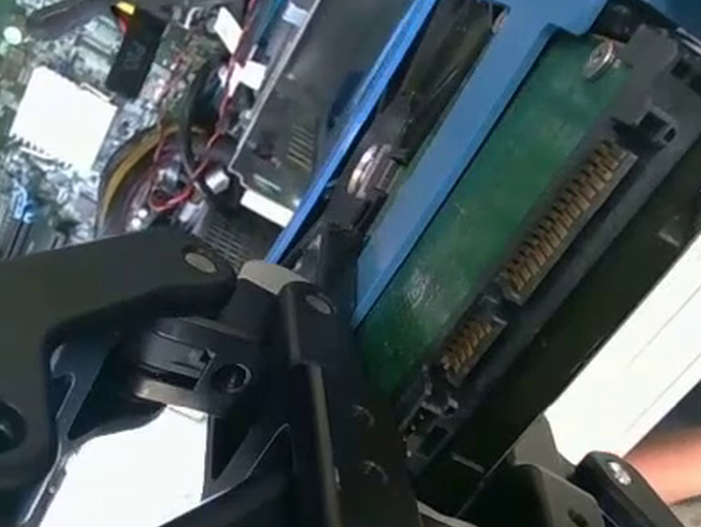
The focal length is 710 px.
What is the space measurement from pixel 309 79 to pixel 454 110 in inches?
5.61

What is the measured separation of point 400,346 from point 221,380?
2.9 cm

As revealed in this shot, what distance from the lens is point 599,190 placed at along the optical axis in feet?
0.305

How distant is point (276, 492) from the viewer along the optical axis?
0.081 meters

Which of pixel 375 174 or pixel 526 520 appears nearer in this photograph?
pixel 526 520

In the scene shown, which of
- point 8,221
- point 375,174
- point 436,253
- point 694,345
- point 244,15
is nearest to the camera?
point 436,253

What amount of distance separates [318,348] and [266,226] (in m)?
0.298

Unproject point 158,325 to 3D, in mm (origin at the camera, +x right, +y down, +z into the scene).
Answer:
(-27, 9, 100)

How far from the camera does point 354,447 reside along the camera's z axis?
84mm

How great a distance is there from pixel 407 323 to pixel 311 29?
16.9 centimetres

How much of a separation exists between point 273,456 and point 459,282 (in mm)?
38

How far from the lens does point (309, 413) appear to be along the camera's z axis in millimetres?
87

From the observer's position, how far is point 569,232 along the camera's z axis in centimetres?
9.5

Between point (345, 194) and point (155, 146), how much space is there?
194 mm

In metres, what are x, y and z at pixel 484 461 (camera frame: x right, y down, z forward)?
(0.021, 0.031, 0.107)

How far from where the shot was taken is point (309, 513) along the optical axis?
0.246 feet

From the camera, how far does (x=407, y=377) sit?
0.355ft

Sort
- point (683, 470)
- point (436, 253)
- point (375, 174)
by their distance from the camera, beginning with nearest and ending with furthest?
point (436, 253)
point (375, 174)
point (683, 470)

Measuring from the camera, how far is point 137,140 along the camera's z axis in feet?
1.134

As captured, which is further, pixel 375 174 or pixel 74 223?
pixel 74 223

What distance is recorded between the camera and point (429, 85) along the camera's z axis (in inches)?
6.51

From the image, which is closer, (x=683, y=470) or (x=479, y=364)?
(x=479, y=364)

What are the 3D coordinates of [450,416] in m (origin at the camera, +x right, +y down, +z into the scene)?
(0.015, 0.023, 0.106)
